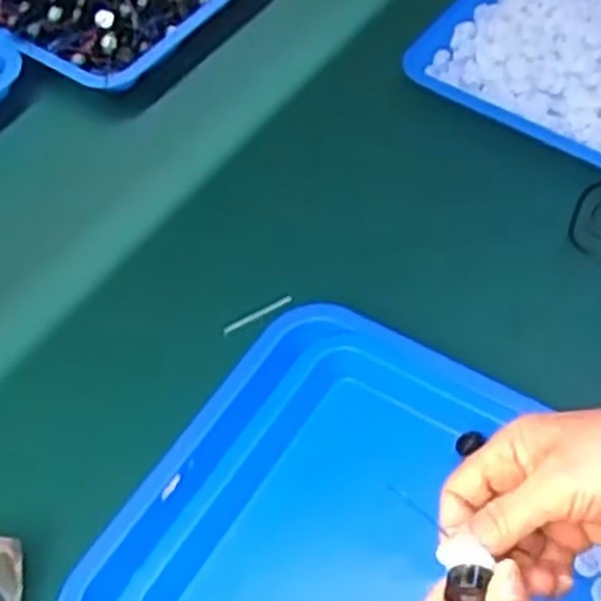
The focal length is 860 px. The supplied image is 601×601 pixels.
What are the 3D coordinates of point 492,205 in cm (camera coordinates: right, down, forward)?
(18.6, -9.2, 81.2)

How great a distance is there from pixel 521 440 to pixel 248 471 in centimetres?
29.6

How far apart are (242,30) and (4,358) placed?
1.305ft

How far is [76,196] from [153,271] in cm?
12.2

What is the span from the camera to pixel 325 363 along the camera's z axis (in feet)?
2.13

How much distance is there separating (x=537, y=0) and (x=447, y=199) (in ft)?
0.70

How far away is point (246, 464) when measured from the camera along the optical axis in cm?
63.2

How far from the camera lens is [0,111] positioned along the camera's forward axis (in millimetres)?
857

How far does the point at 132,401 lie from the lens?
0.77 m

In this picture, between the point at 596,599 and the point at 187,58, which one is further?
the point at 187,58

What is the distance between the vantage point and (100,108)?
865mm

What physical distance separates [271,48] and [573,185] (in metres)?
0.36

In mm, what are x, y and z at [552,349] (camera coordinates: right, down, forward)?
(213, 42, 701)

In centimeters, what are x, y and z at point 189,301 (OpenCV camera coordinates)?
(-9.9, 0.2, 82.4)

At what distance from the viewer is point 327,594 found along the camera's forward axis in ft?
1.97

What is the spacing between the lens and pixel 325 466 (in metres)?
0.64

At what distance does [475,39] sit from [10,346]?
534mm

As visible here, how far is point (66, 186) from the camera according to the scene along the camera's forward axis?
869 millimetres

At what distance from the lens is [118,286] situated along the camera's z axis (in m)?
0.80
